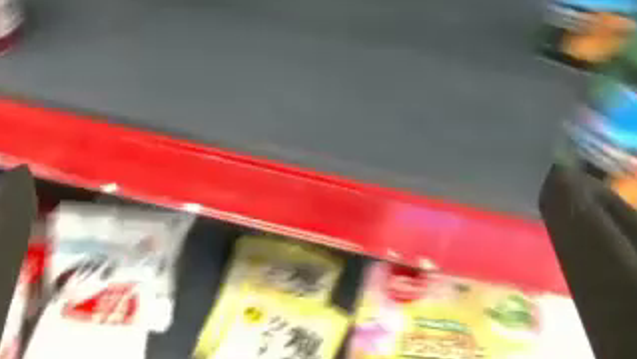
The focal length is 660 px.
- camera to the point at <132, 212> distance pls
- roughly 789 millimetres
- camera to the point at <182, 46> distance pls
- roughly 440 millimetres
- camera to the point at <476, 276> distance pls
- roughly 378 millimetres
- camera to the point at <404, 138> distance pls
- roughly 397 millimetres
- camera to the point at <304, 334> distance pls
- roughly 755 millimetres
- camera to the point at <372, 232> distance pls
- roughly 372 millimetres
